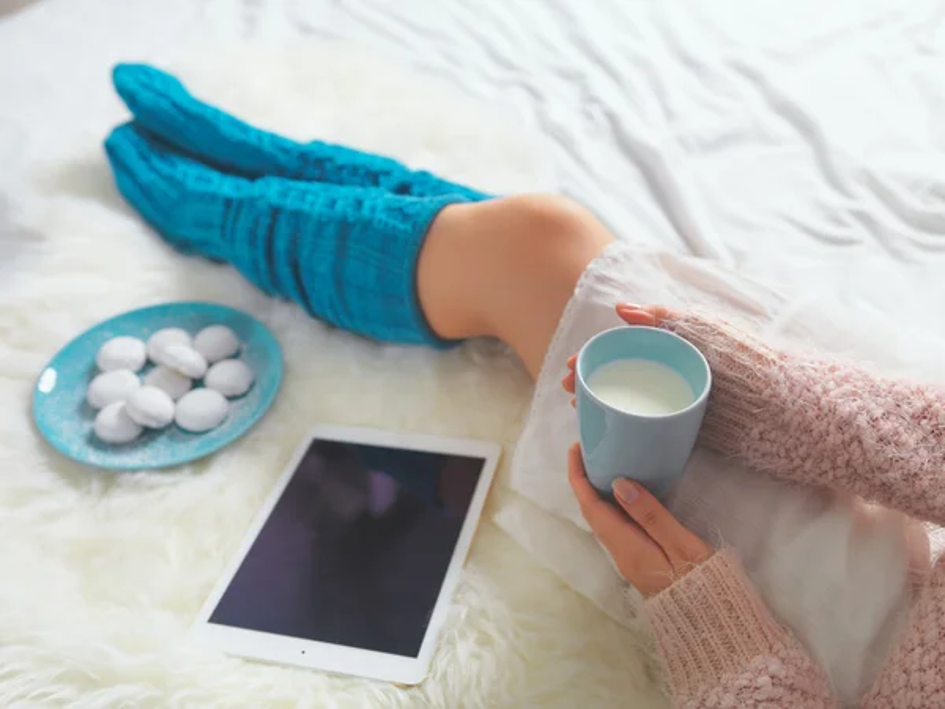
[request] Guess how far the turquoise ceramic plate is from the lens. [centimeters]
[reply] 104.6cm.
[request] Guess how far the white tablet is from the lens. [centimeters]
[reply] 97.4cm.
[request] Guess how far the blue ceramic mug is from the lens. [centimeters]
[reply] 78.7cm.
